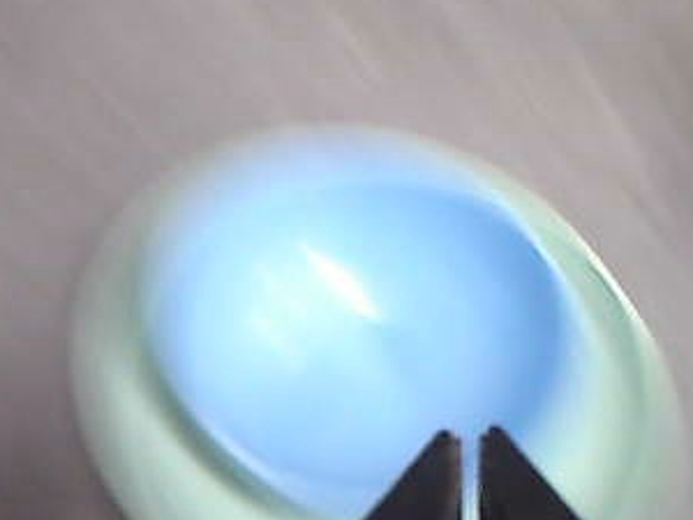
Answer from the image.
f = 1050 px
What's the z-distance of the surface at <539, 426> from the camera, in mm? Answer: 378
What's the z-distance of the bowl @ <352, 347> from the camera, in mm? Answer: 404
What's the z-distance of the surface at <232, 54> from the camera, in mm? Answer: 501
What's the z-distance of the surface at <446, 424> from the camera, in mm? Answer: 387
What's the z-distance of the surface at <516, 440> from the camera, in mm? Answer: 375
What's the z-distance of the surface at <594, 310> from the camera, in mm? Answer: 424
